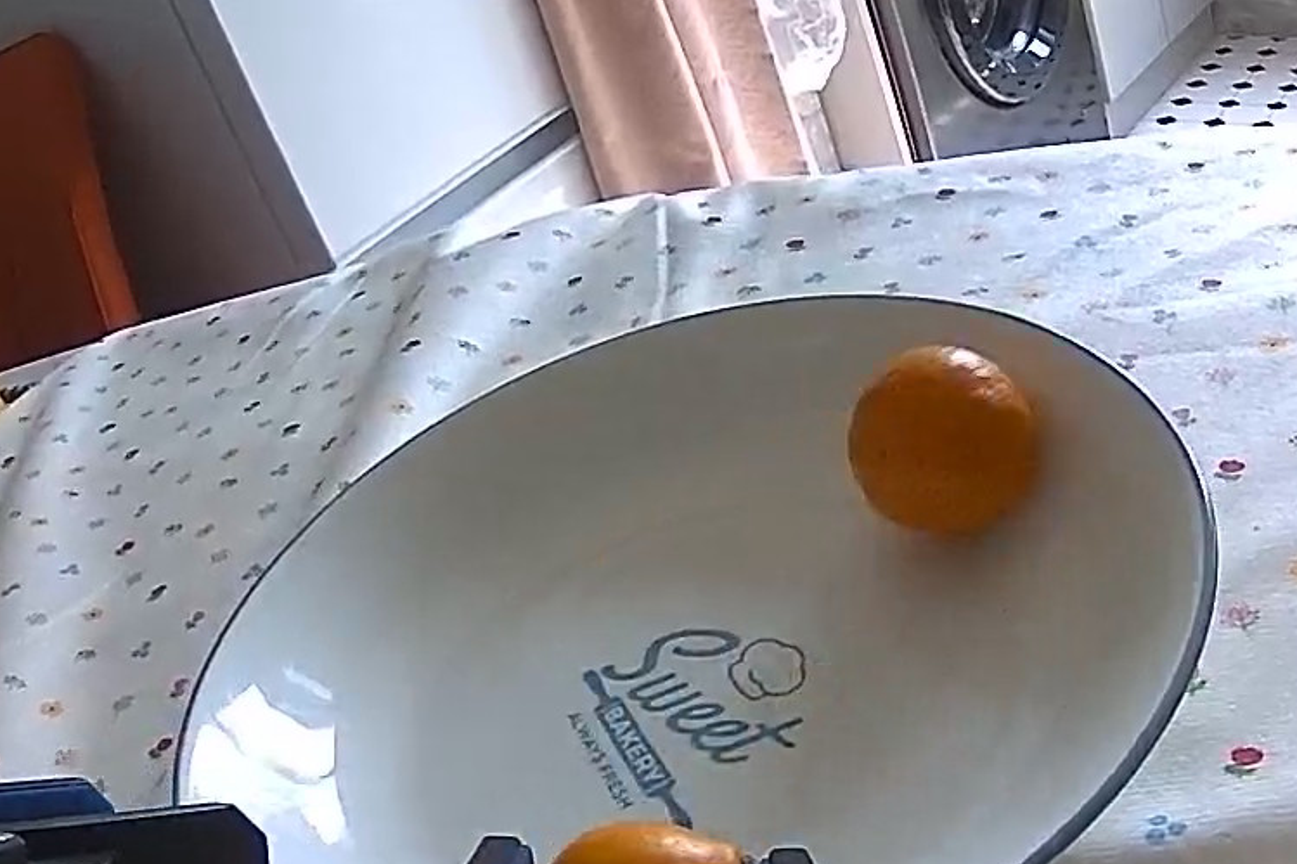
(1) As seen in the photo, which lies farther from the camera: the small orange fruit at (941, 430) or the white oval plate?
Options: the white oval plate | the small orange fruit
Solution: the white oval plate
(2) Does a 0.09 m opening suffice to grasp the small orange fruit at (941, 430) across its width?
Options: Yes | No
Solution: Yes
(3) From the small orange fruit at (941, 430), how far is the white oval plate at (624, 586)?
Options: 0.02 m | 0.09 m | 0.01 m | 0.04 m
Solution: 0.09 m
